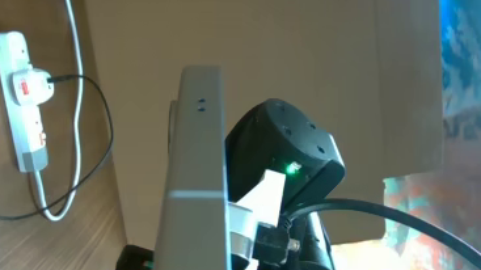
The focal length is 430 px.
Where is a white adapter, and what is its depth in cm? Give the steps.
Location: (26, 88)
Opposite edges: (16, 31), (42, 168)
Apparent size = √((42 - 16)² + (168 - 31)²) = 139 px
Actual size ≈ 20.5 cm
Distance = focal length × actual size / apparent size = 430 × 20.5 / 139 = 63.4 cm
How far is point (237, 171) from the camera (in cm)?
27.6
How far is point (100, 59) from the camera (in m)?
0.99
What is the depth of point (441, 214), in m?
2.51
